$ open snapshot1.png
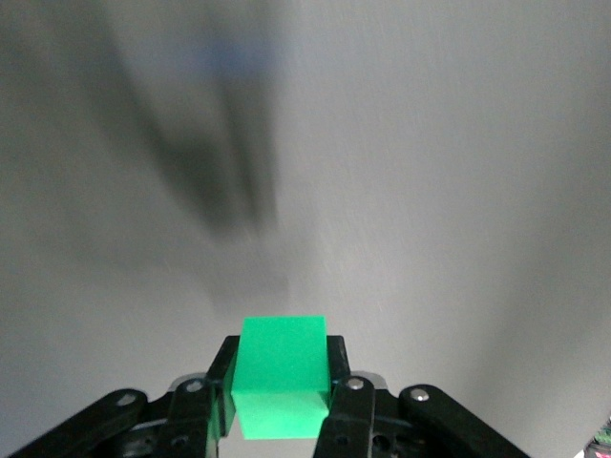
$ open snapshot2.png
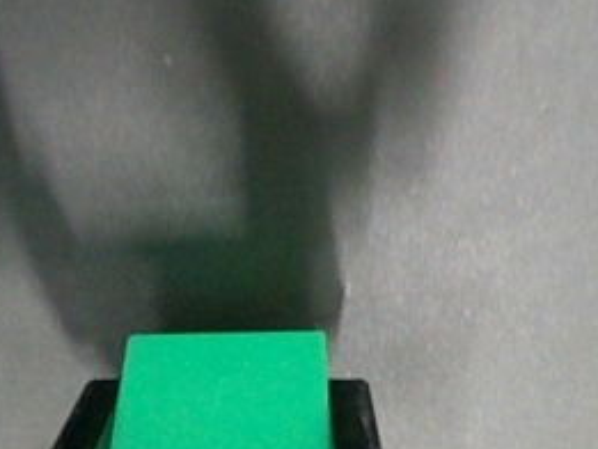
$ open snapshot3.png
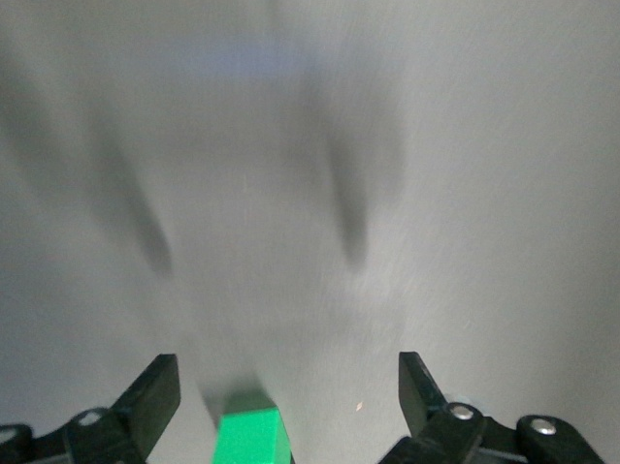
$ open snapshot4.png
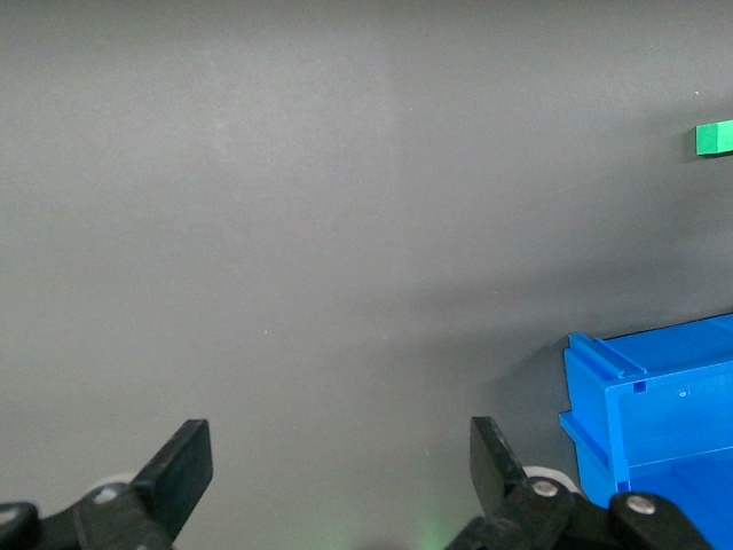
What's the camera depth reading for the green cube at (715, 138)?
Around 52.2 cm
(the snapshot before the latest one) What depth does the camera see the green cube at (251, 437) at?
Around 19.6 cm
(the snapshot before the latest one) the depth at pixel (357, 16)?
Around 13.5 cm
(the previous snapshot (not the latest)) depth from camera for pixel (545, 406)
Around 22.3 cm
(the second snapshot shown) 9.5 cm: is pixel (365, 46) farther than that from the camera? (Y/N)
Y
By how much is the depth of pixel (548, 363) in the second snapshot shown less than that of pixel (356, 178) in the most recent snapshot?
37.6 cm
